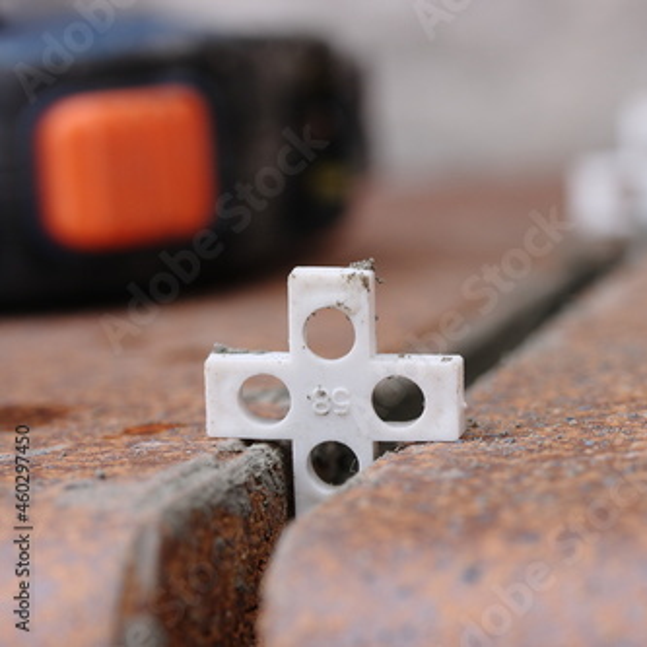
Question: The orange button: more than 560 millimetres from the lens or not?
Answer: No.

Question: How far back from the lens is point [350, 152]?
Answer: 359 millimetres.

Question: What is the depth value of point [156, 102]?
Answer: 297 millimetres.

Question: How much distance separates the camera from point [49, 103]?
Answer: 290 millimetres.

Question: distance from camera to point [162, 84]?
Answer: 299 millimetres.

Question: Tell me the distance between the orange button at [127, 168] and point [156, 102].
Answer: 12 millimetres.

